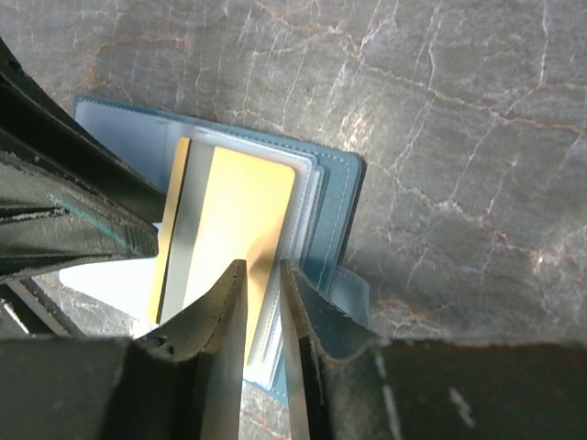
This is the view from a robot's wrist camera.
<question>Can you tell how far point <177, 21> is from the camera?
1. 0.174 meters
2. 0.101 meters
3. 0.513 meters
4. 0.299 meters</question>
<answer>1.</answer>
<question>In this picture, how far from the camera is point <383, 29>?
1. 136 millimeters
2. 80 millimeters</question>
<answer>1.</answer>
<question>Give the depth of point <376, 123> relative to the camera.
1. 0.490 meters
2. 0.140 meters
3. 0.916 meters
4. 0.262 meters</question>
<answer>2.</answer>
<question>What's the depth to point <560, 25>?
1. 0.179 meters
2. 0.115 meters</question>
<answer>2.</answer>
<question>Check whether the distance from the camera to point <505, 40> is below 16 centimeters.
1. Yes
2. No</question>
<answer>1.</answer>
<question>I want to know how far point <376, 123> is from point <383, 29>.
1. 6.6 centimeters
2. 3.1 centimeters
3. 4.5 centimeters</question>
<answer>2.</answer>
